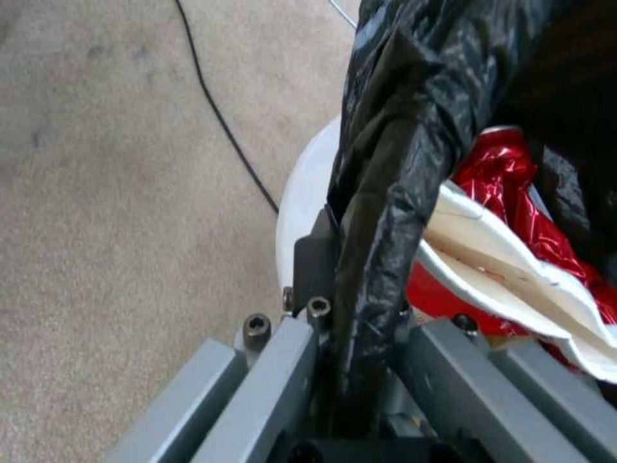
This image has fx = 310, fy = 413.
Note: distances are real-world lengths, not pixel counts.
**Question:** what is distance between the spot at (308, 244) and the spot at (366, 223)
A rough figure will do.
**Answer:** ~4 cm

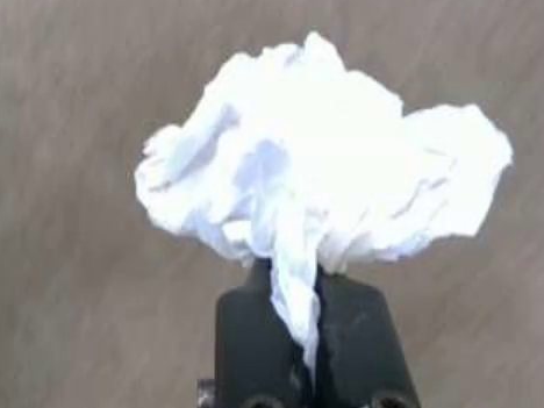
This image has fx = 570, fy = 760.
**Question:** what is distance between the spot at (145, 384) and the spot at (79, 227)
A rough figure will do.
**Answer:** ~11 cm

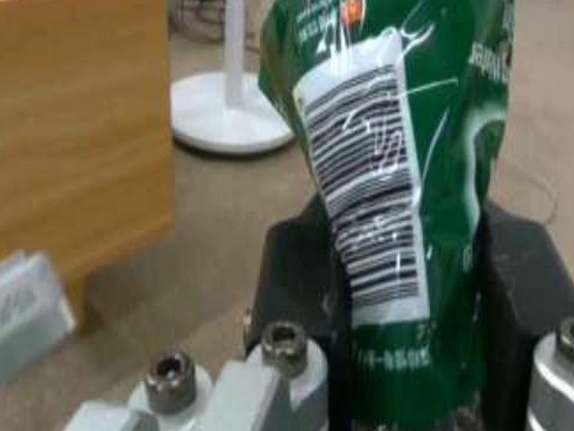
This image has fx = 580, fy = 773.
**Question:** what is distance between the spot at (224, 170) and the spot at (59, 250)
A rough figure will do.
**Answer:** ~56 cm

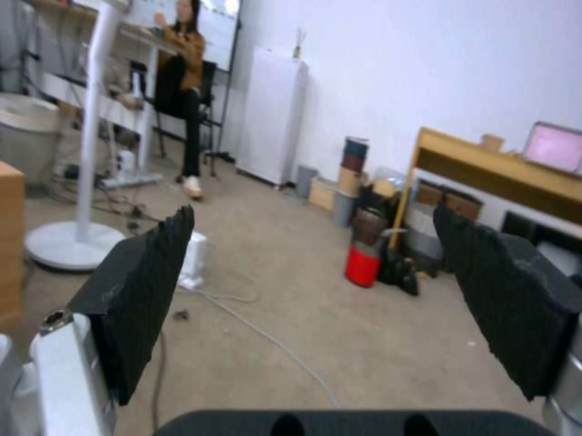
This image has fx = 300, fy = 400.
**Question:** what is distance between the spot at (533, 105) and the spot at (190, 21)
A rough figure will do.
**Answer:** ~296 cm

